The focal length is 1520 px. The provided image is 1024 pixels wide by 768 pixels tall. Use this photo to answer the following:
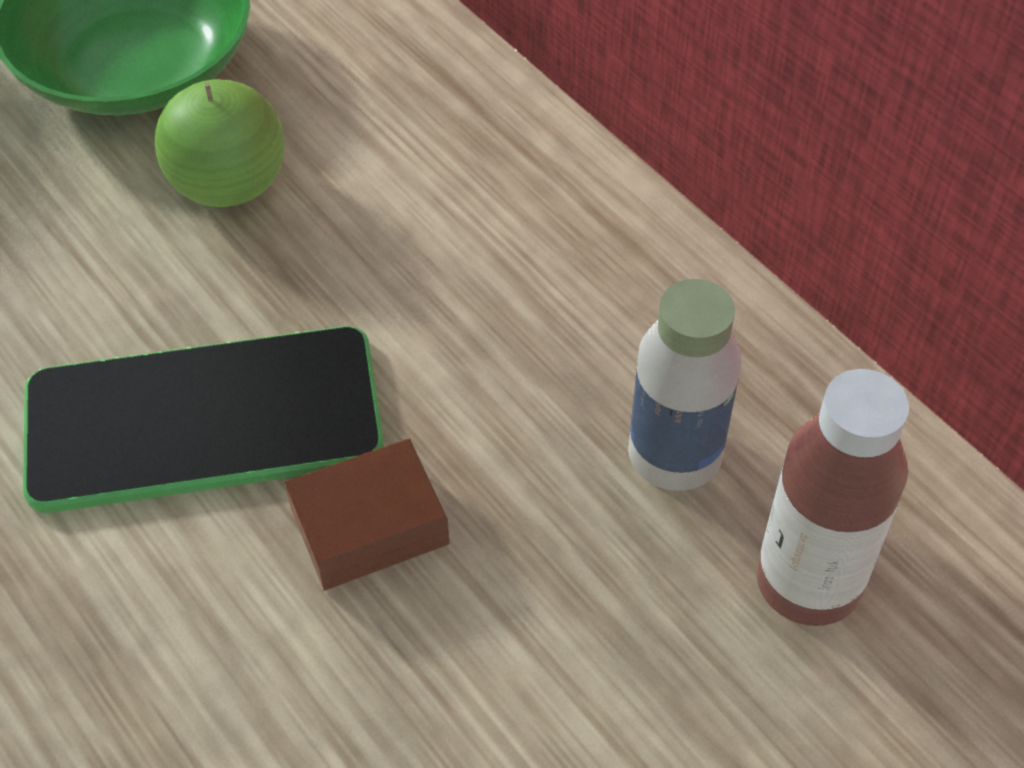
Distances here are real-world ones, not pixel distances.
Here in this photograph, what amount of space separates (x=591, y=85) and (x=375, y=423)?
0.55 meters

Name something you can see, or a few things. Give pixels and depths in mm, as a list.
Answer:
- bowl (118, 49): 843 mm
- bottle (685, 387): 618 mm

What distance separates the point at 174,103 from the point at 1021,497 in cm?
44.1

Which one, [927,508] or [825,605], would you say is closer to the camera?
[825,605]

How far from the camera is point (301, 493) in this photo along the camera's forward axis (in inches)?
25.61

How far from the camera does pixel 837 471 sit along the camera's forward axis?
55.7 cm

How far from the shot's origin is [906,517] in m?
0.67

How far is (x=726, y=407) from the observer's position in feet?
2.09

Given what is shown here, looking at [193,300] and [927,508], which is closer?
[927,508]

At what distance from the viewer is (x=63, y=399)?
2.292 feet

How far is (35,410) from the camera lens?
0.69 metres

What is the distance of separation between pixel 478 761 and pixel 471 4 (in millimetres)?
799

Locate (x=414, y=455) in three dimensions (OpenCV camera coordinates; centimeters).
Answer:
(-4.2, 3.1, 66.1)

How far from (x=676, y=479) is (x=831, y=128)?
0.37m

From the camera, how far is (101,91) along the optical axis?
82.3 cm

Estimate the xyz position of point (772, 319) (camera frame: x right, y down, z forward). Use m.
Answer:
(0.126, -0.031, 0.735)

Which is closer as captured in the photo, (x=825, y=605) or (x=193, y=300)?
(x=825, y=605)

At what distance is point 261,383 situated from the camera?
70.4 cm
